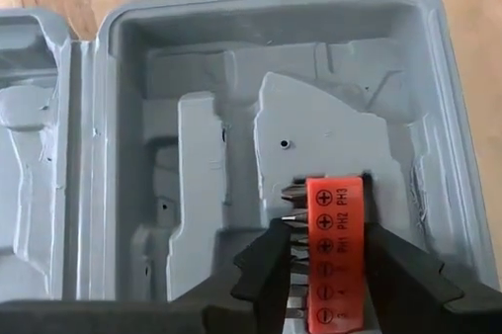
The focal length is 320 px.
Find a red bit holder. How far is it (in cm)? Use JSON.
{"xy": [333, 248], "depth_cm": 9.1}
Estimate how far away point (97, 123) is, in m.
0.106
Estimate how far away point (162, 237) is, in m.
0.111
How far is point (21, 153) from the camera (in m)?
0.110
